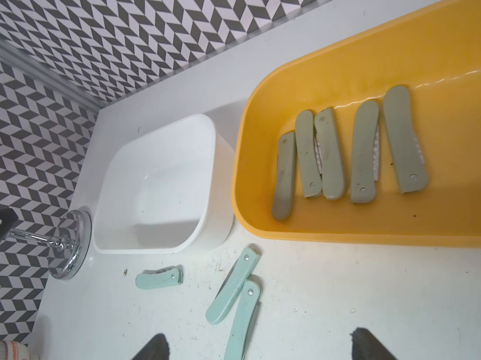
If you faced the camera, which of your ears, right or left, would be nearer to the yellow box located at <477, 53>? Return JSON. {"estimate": "left"}
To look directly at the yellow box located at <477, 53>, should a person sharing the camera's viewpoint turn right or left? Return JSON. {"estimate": "right"}
